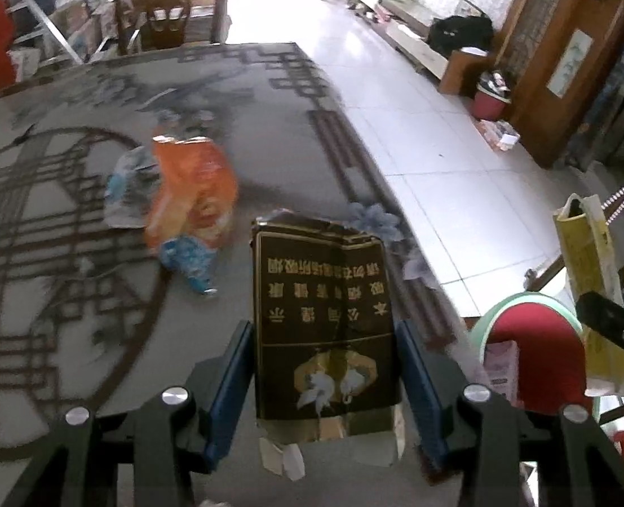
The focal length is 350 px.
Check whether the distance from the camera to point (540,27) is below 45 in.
No.
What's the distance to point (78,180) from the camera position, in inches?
13.1
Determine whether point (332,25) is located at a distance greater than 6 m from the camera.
No.
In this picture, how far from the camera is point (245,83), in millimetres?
492
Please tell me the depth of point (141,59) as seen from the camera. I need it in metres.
0.518
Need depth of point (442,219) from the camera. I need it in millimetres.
1471
